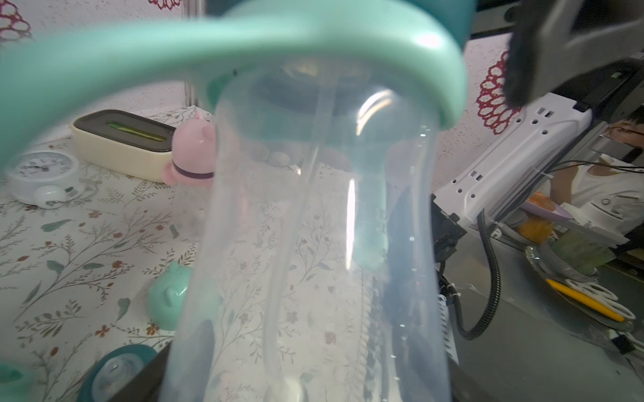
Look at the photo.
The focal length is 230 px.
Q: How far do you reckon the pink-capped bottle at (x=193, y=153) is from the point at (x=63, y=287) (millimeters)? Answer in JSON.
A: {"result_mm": 222}
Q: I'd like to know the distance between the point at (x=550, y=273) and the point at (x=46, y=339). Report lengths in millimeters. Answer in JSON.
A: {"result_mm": 893}
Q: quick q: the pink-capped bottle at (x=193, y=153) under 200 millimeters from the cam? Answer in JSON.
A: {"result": false}
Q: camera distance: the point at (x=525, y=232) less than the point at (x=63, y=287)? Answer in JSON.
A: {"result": false}
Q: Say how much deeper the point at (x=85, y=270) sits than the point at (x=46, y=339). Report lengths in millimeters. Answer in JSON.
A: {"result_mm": 59}
